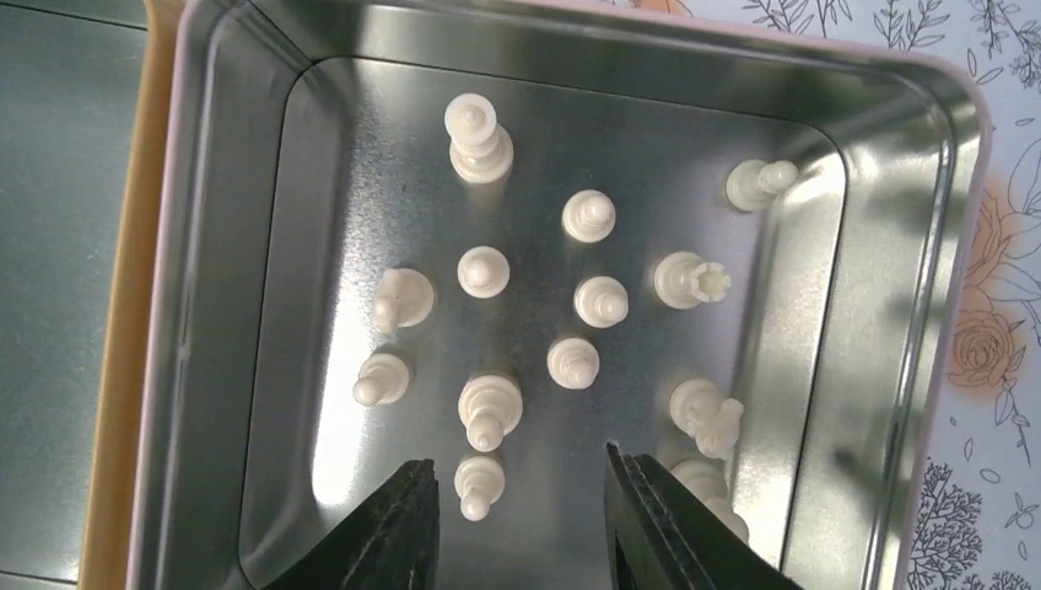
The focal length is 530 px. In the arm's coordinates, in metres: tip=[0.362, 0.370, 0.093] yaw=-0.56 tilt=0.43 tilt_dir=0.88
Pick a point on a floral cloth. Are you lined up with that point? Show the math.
Floral cloth: at (977, 535)
Going straight down, the gripper lands at: (523, 404)
Offset right in the image ≈ 0.157 m
Offset up in the image ≈ -0.050 m
Image right, in the arm's axes = (cos(yaw), sin(yaw)) = (cos(-0.56), sin(-0.56)) = (0.847, -0.531)
Image up, in the arm's axes = (-sin(yaw), cos(yaw)) = (0.531, 0.847)
Move = offset right × image right + offset up × image up = 0.157 × (0.847, -0.531) + (-0.050) × (0.531, 0.847) = (0.106, -0.126) m
New position = tip + move = (0.362, 0.370) + (0.106, -0.126) = (0.468, 0.244) m
Distance to move = √(0.106² + (-0.126)²) = 0.165 m
Lined up (within 0.02 m)? 0.165 ≥ 0.02, so no
